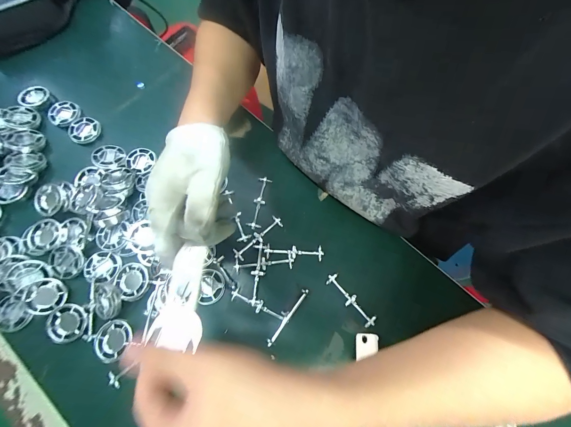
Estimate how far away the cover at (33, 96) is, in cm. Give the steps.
Endpoints: (17, 96), (50, 96)
Real size ≈ 4.7 cm
Size in pixels = 50 - 17 = 33 px
Focal length ≈ 270 px
Depth = focal length * real size / size in pixels = 270 * 4.7 / 33 = 38.5 cm
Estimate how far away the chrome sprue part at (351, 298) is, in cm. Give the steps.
Endpoints: (328, 275), (374, 326)
Real size ≈ 8.0 cm
Size in pixels = sqrt((374 - 328)^2 + (326 - 275)^2) = 69 px
Depth = focal length * real size / size in pixels = 270 * 8.0 / 69 = 31.3 cm
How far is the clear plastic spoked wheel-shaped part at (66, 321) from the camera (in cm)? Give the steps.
Endpoints: (45, 323), (87, 323)
Real size ≈ 4.5 cm
Size in pixels = 87 - 45 = 42 px
Depth = focal length * real size / size in pixels = 270 * 4.5 / 42 = 28.9 cm
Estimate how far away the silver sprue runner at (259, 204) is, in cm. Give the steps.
Endpoints: (267, 177), (252, 229)
Real size ≈ 7.0 cm
Size in pixels = sqrt((267 - 252)^2 + (229 - 177)^2) = 54 px
Depth = focal length * real size / size in pixels = 270 * 7.0 / 54 = 35.0 cm
